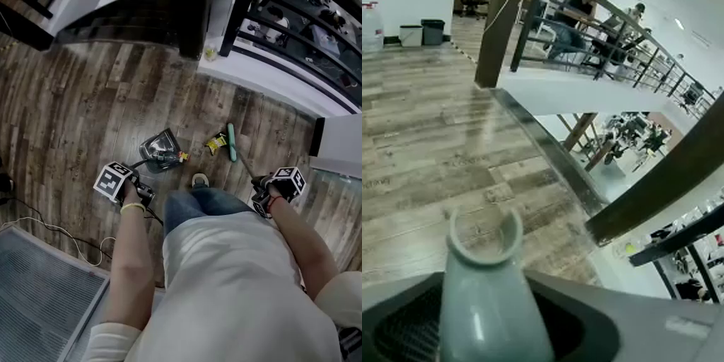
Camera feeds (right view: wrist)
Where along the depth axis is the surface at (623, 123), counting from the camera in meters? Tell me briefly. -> I'd estimate 6.42 metres.
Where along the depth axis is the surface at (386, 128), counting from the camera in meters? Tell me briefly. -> I'd estimate 0.86 metres.
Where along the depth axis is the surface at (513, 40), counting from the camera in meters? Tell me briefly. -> I'd estimate 2.76 metres.
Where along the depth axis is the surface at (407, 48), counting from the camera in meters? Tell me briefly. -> I'd estimate 1.61 metres.
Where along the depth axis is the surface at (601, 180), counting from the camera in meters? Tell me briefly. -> I'd estimate 4.42 metres.
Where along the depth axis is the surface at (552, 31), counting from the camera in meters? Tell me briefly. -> I'd estimate 2.75 metres.
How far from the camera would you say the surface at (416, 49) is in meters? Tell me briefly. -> Estimated at 1.65 metres.
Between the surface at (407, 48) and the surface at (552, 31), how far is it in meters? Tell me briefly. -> My estimate is 2.24 metres.
